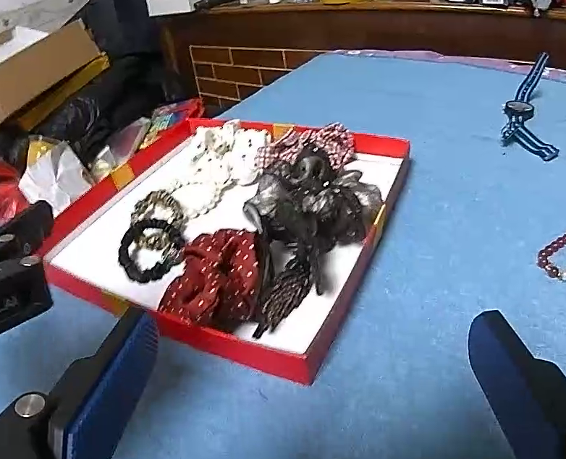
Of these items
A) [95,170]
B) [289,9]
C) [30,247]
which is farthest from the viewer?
[95,170]

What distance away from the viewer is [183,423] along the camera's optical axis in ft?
0.76

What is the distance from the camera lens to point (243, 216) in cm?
37.8

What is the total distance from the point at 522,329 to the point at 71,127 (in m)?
1.07

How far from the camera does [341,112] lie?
561 mm

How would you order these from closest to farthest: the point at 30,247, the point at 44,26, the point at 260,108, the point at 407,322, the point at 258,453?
the point at 30,247 < the point at 258,453 < the point at 407,322 < the point at 260,108 < the point at 44,26

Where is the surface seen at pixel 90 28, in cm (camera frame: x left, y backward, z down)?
(67.8, -131.5, -67.4)

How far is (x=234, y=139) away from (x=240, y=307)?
236 mm

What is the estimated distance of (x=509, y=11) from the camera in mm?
705

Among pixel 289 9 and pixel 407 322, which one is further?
pixel 289 9

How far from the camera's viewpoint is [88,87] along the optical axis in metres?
1.07

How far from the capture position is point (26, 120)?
39.06 inches

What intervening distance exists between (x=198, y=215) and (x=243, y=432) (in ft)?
0.69

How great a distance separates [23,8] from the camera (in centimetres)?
127.4

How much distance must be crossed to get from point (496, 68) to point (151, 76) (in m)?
0.99

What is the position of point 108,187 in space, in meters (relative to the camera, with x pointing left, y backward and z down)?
(0.174, -0.417, -0.039)

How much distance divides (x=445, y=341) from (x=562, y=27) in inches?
30.31

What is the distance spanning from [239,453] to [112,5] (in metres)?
1.40

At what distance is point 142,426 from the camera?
232 mm

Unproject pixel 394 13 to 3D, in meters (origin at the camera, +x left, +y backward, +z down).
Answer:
(-0.229, -0.829, -0.450)

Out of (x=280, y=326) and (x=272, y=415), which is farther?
(x=280, y=326)

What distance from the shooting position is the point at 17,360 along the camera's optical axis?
279mm
